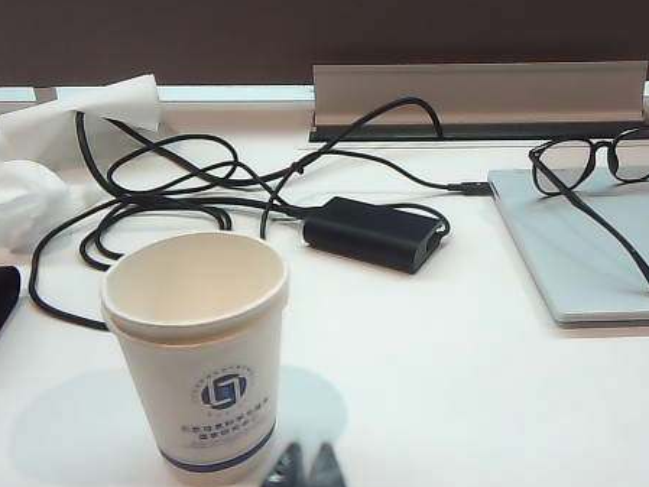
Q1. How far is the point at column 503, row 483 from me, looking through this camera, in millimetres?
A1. 294 mm

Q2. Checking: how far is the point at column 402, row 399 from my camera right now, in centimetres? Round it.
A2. 34 cm

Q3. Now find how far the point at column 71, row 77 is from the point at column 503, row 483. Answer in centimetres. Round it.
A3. 68 cm

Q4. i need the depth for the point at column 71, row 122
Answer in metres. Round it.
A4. 0.60 m

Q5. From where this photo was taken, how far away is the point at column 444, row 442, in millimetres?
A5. 316 mm

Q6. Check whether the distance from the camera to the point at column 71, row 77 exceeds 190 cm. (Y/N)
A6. N

